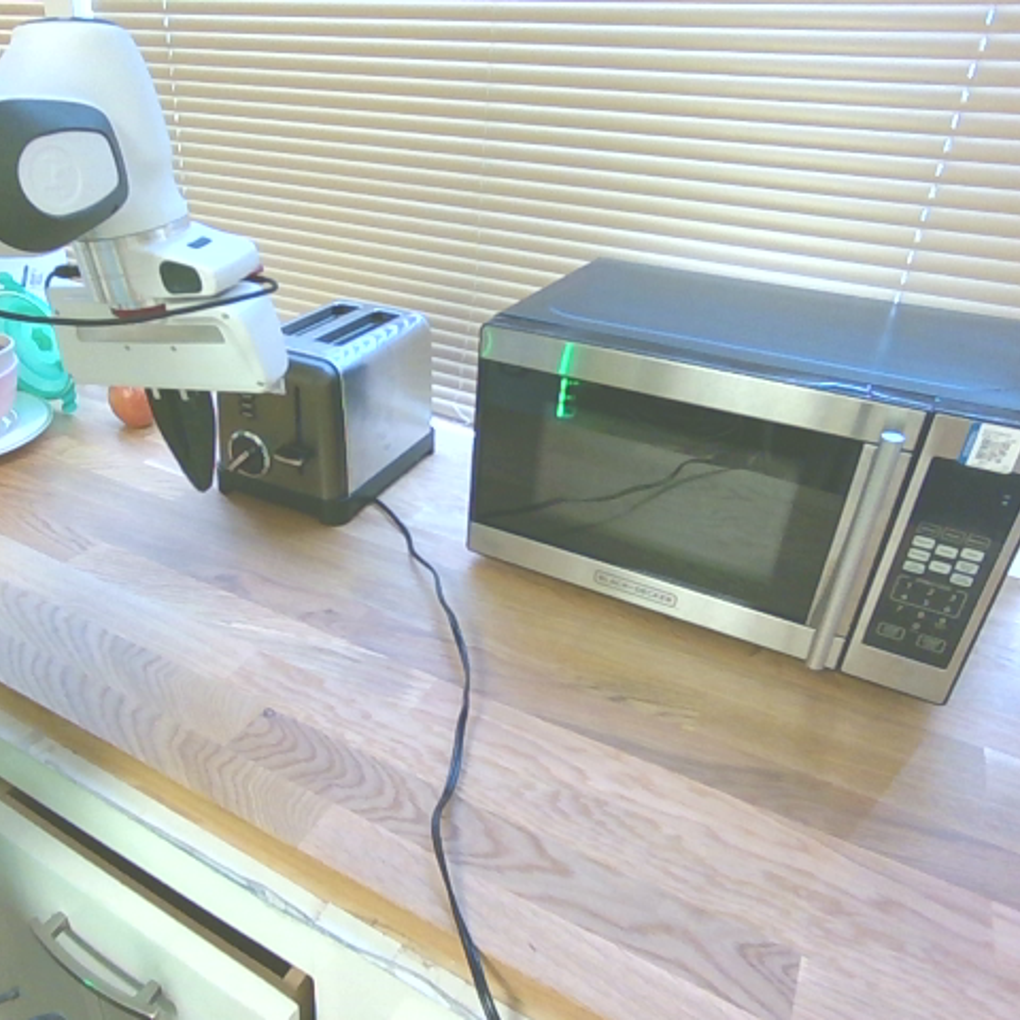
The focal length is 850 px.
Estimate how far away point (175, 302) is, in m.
0.598
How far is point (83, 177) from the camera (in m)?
0.510
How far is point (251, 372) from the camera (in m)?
0.617
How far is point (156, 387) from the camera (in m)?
0.672
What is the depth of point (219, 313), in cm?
59.3
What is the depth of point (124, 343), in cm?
65.1
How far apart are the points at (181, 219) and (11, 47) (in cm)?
14.0
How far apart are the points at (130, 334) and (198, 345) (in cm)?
6.4
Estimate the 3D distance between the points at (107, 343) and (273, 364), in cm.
14.2
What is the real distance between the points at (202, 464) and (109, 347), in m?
0.116
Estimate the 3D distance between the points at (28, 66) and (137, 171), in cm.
8.5
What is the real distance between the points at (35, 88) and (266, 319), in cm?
19.9
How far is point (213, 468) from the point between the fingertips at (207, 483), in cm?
1.7
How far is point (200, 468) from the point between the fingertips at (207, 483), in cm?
2.6
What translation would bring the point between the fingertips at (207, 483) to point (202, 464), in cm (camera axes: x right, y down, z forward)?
0.2, -1.5, -2.6
